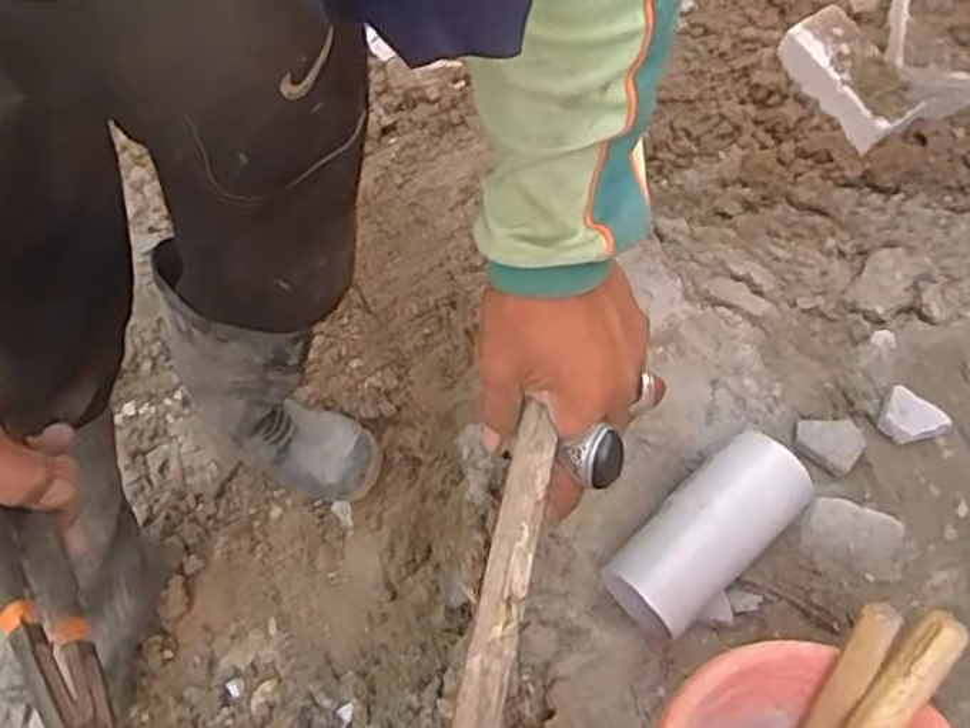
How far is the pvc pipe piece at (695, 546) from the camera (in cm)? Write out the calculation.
Opposite edges: (791, 450), (629, 616)
Real size ≈ 21.7 cm
Size in the image = √((791 - 629)² + (616 - 450)²) = 232 px
Focal length ≈ 850 px
Depth = focal length · real size / size in the image = 850 · 21.7 / 232 = 79.5 cm
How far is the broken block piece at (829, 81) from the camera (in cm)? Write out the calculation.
Opposite edges: (799, 22), (892, 133)
Real size ≈ 20.5 cm
Size in the image = √((892 - 799)² + (133 - 22)²) = 145 px
Depth = focal length · real size / size in the image = 850 · 20.5 / 145 = 120.2 cm
